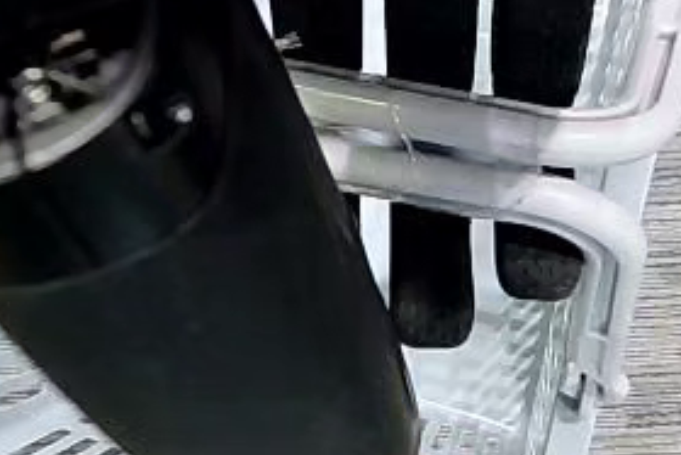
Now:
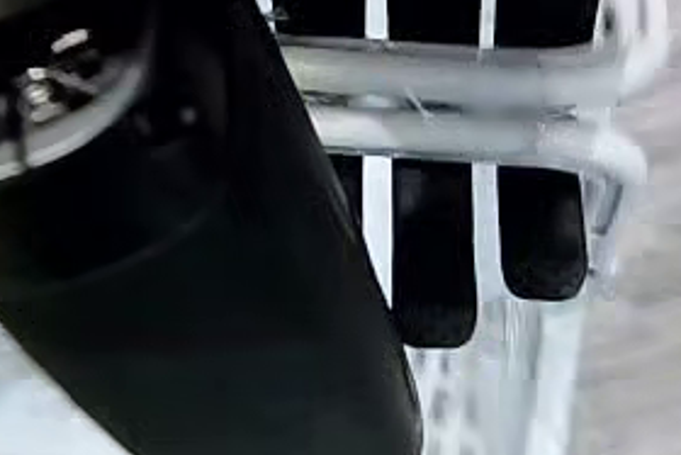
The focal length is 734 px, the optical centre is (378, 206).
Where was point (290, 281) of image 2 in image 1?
on the gripper
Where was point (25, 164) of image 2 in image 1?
on the gripper
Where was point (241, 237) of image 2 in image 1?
on the gripper
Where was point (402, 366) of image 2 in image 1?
on the gripper
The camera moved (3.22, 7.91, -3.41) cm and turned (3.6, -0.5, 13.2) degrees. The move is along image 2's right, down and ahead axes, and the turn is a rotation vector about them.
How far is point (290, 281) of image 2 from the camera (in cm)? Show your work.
Same point in image 1: it moves with the camera, so can't triangulate
Depth by eye ~ 6.9 cm
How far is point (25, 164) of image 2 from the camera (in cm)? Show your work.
Same point in image 1: it moves with the camera, so can't triangulate
Depth by eye ~ 5.2 cm
